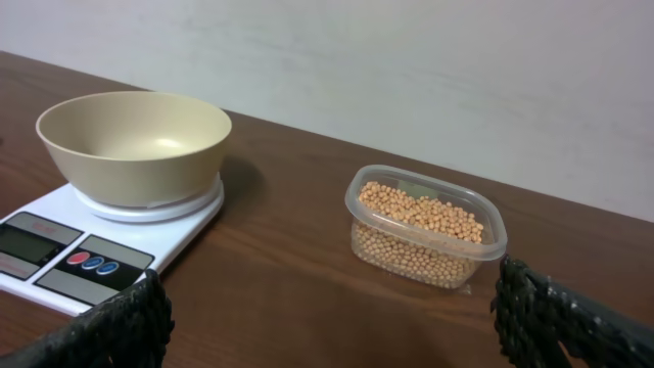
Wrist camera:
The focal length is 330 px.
Q: In this wrist-cam shot, is the bowl at (x=135, y=142) on the left or the right side of the fingers?
A: left
Q: Suppose you drive the end effector forward by 3 inches. Would you still come up short of the white scale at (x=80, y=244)?
A: yes
Q: What's the remaining forward stroke to the bowl at (x=135, y=142), in inches? No need to be exact. Write numbers in words.
A: twelve inches
Q: Where does the white scale sit laterally compared with the fingertips, in inches? No need to be exact. Write numbers in words.
A: eight inches to the left
